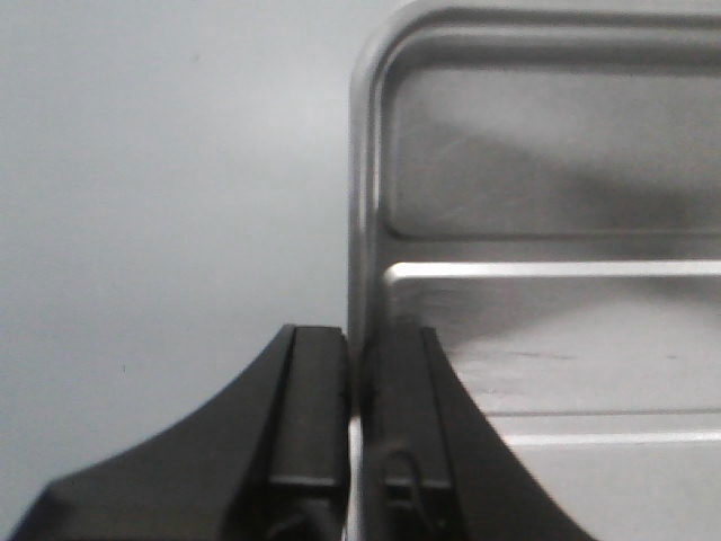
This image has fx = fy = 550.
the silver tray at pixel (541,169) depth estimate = 138 mm
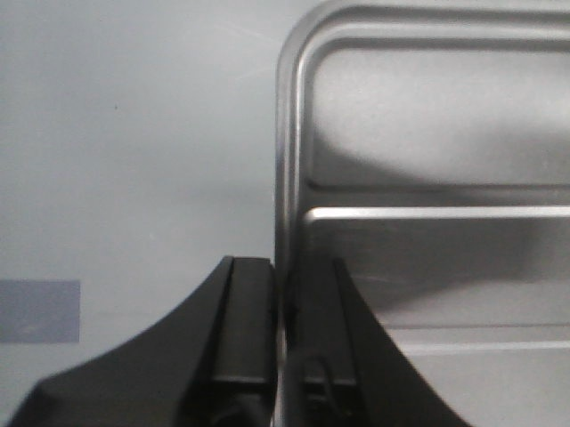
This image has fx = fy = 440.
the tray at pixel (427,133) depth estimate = 128 mm
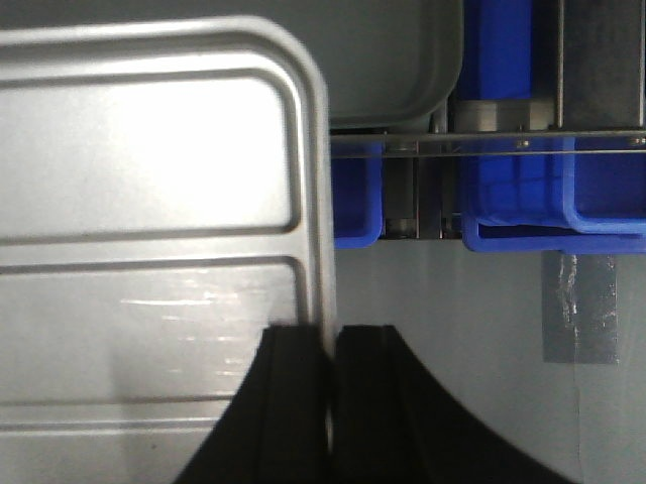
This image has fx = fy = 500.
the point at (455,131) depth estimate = 277 mm
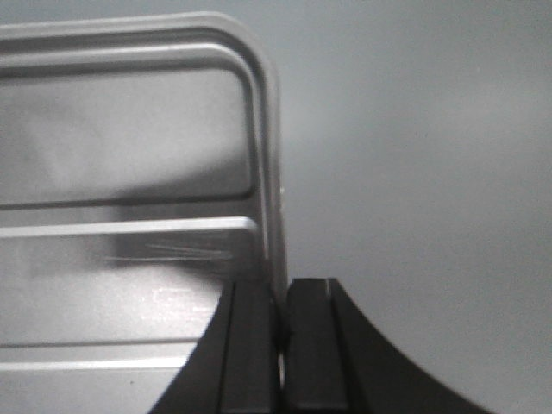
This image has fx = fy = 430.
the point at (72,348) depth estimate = 142 mm
